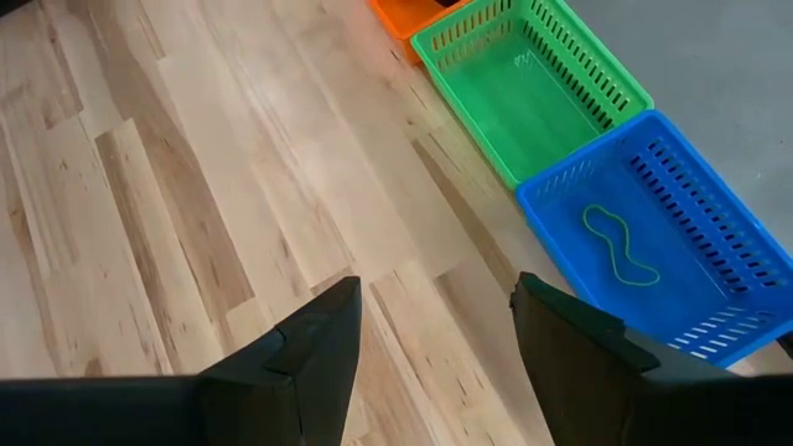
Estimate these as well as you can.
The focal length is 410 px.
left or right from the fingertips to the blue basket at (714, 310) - Right.
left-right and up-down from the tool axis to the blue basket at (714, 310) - Right 20.6 centimeters; down 9.9 centimeters.
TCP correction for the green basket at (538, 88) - Right 10.4 centimeters; up 4.3 centimeters.
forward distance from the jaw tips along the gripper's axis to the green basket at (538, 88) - 26.9 centimeters.
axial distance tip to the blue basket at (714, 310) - 14.7 centimeters.
